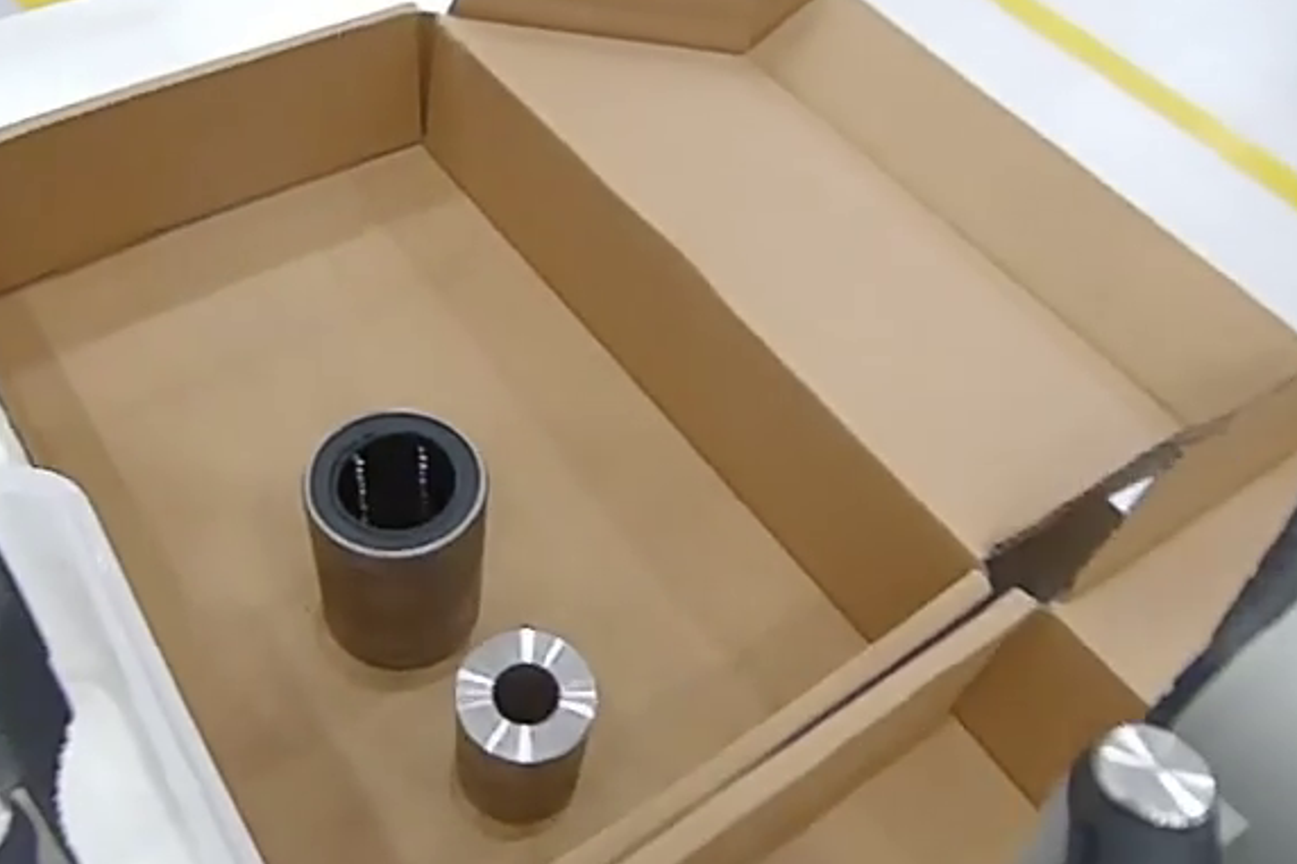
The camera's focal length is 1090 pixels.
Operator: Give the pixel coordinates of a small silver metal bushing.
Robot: column 522, row 722
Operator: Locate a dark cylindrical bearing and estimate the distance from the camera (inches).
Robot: column 402, row 543, 11.3 in
